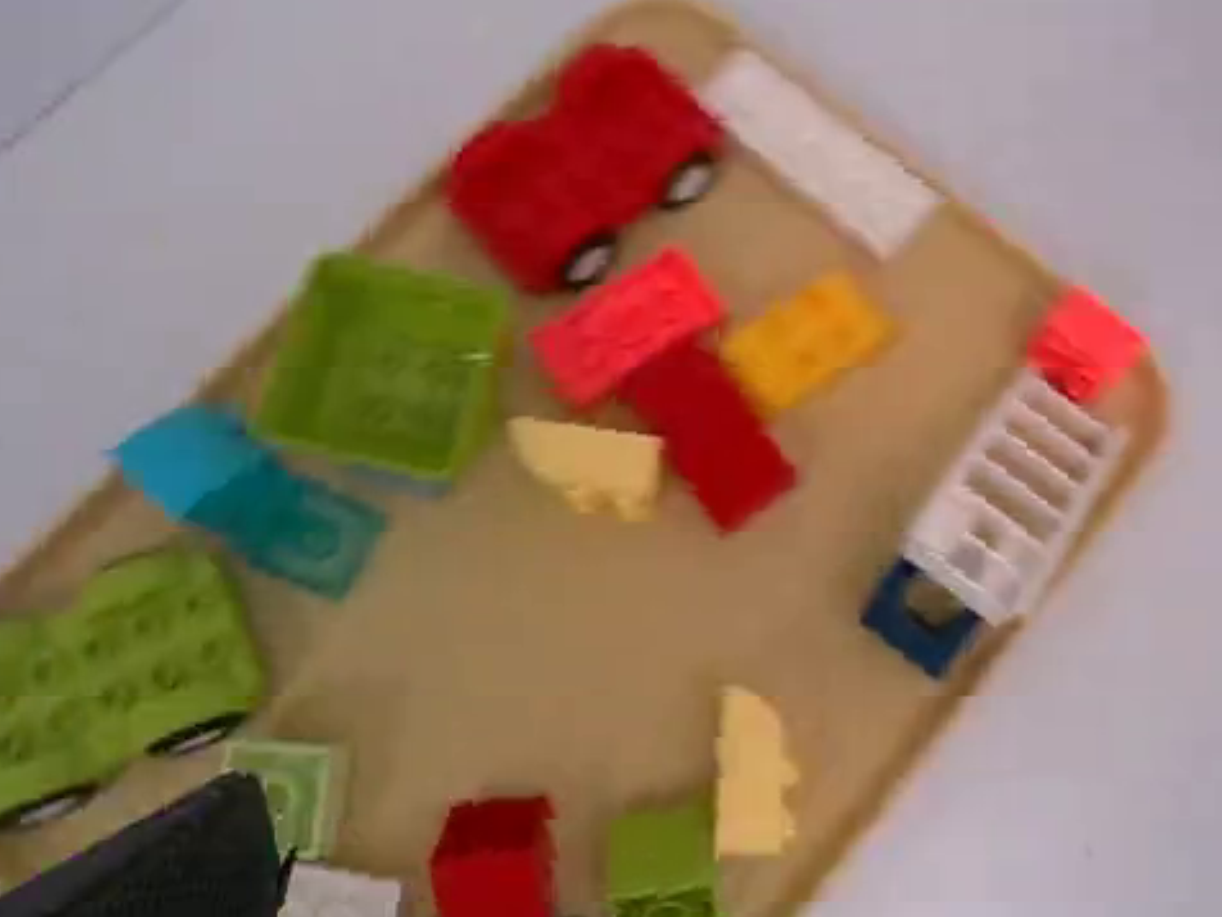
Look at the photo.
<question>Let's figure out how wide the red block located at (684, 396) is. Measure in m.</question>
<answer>0.034 m.</answer>
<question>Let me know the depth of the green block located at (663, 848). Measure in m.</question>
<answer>0.301 m.</answer>
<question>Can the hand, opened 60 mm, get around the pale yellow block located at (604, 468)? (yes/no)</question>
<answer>Yes.</answer>
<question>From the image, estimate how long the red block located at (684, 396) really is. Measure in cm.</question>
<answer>6.2 cm.</answer>
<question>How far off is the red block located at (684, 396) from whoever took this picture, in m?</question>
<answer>0.341 m.</answer>
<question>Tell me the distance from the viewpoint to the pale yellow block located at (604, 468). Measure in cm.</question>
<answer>32.1 cm.</answer>
